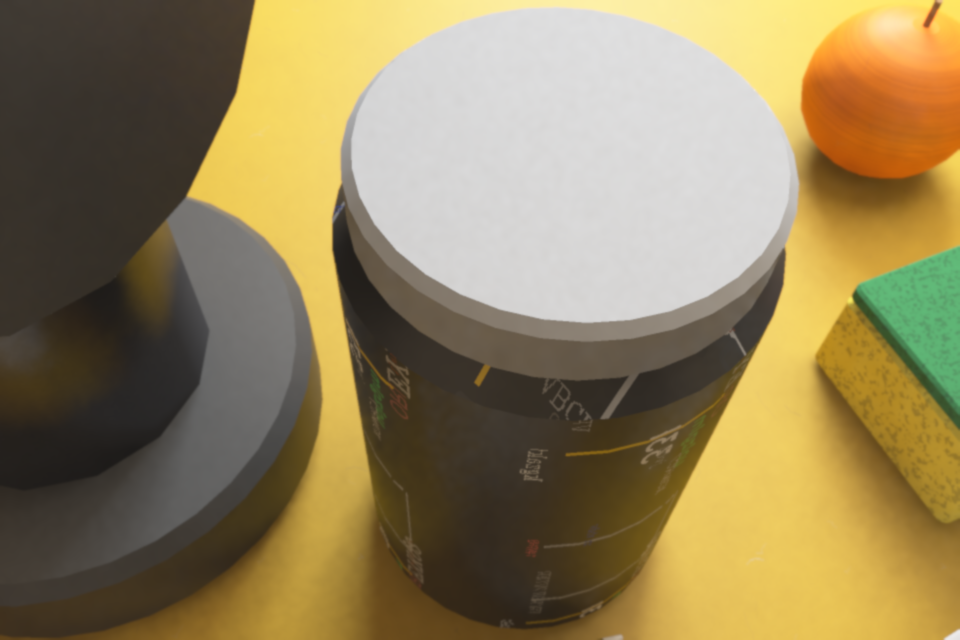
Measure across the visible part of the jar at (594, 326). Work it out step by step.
True size ≈ 7.3 cm
Edge pixels: (337, 281), (752, 355)
Size in the image = √((752 - 337)² + (355 - 281)²) = 422 px
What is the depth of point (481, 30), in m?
0.17
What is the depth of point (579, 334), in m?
0.13
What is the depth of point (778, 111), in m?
0.37
